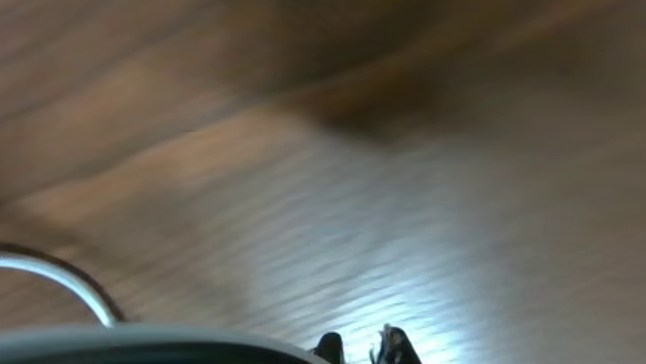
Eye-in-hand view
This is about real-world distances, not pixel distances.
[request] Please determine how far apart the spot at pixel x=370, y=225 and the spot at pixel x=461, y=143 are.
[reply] Around 0.038 m, point to point.
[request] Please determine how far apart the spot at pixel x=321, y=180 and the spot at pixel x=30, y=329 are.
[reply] Around 0.124 m, point to point.
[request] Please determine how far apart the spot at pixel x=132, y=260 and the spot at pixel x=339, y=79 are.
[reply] Around 0.095 m, point to point.
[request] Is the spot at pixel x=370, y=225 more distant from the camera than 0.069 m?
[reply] Yes
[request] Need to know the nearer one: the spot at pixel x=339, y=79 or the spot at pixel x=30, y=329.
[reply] The spot at pixel x=339, y=79 sits closer.
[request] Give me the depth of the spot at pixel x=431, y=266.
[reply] 0.155 m or so.
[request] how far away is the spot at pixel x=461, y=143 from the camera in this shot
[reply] About 0.146 m from the camera.
